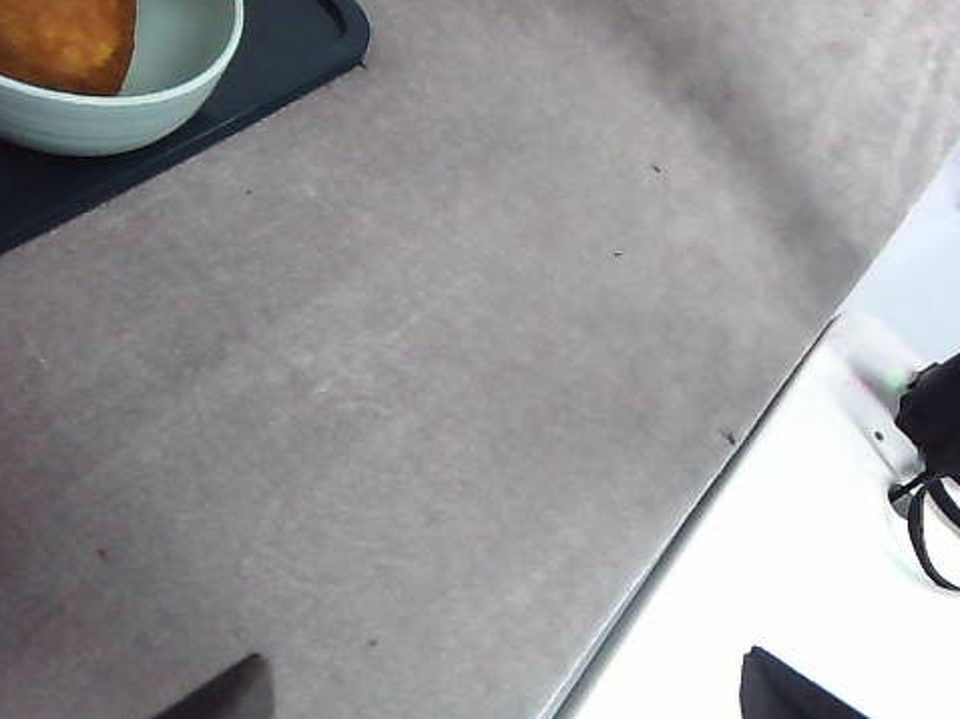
If this photo were mirrored left to right, would the brown-yellow oval fruit seen at (41, 29) end up on the right half? Yes
If the photo were rotated a quarter turn clockwise, would the brown-yellow oval fruit seen at (41, 29) end up nearer the bottom or top? Top
If the bowl seen at (187, 13) were pushed to the right in the image, would it end up nearer the photo's centre? Yes
